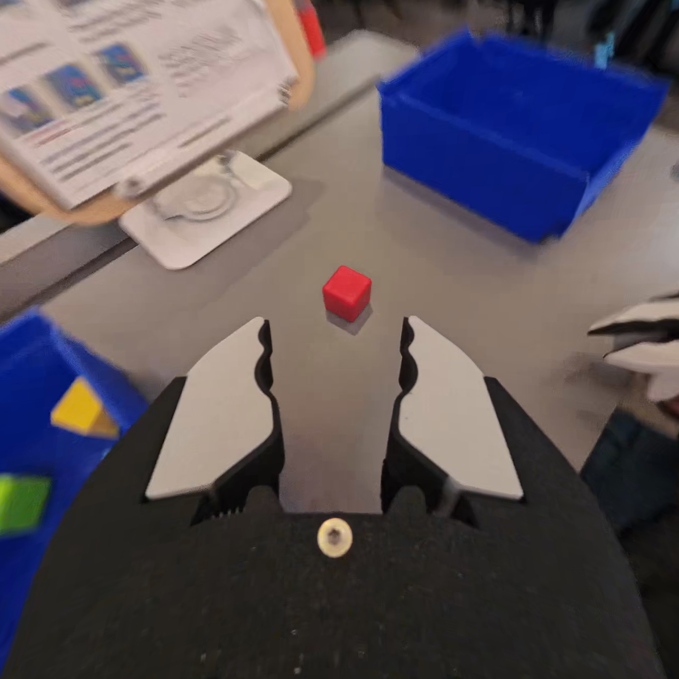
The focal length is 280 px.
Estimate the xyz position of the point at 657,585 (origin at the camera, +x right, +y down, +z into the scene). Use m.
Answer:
(0.305, 0.236, 0.273)

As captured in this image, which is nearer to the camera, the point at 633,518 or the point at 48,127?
the point at 48,127

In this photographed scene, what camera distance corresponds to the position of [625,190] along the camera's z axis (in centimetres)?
41.2

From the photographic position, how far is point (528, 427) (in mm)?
73

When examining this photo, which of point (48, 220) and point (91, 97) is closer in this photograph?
point (91, 97)

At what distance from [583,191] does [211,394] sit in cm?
38.9

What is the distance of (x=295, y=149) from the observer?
489 millimetres

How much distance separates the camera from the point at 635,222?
38.7 centimetres

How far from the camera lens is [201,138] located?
11.30 inches

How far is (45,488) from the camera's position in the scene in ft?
0.863

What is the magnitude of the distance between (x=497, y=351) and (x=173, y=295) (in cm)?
40.0

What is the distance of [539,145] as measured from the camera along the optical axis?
451 mm

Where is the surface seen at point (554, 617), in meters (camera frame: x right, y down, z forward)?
(0.031, 0.040, 0.041)

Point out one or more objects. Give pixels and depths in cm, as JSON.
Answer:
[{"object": "blue bin", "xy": [33, 367], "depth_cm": 26.3}, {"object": "red cube", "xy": [346, 292], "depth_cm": 30.9}, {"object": "yellow cube", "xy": [82, 410], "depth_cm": 26.1}, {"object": "green cube", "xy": [22, 501], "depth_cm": 24.3}, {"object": "grey table", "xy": [459, 294], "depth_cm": 35.1}, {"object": "instruction board", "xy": [121, 88], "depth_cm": 24.6}]

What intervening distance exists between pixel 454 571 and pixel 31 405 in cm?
39.7

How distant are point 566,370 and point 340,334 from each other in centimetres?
24.6

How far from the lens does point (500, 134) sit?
479 millimetres

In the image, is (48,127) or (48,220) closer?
(48,127)
